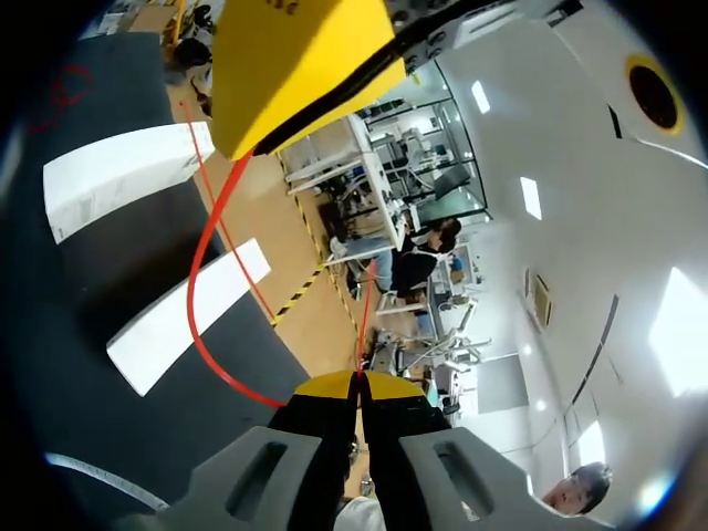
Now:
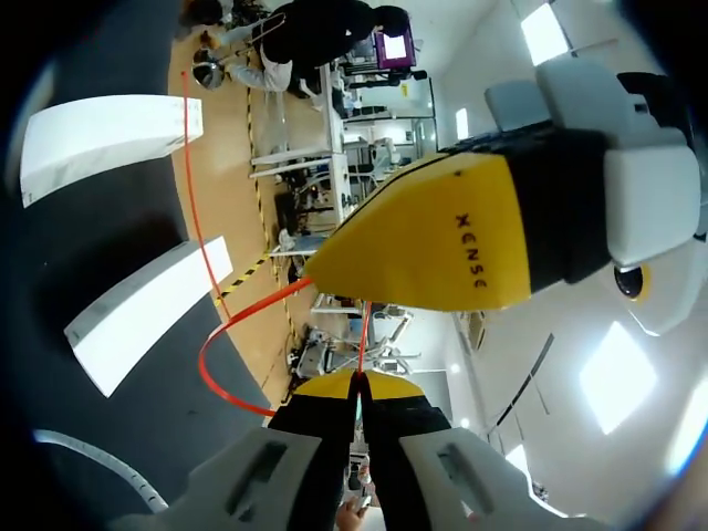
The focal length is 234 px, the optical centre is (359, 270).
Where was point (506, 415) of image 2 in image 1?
[580, 391]
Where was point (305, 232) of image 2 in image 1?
[356, 237]
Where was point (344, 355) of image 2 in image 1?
[415, 353]
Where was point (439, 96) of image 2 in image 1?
[451, 76]
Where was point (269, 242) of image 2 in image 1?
[321, 253]
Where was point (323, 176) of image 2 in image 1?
[361, 179]
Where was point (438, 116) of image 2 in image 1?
[456, 96]
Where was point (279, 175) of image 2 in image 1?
[317, 187]
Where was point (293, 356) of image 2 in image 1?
[363, 361]
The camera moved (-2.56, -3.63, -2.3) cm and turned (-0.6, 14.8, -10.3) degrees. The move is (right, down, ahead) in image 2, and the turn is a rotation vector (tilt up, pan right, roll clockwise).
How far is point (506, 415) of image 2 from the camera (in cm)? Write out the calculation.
Same point in image 1: (580, 391)
Lens distortion: too large to triangulate
Depth by eye ≈ 212.0 cm
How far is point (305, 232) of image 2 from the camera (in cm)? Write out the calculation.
Same point in image 1: (356, 237)
Lens distortion: small
Corrected for the turn = (356, 237) rotated by (0.6, -14.8, 10.3) degrees = (301, 228)
Parallax in x = 301 - 305 = -4 px, too small to triangulate
Depth by eye ≈ 284.3 cm
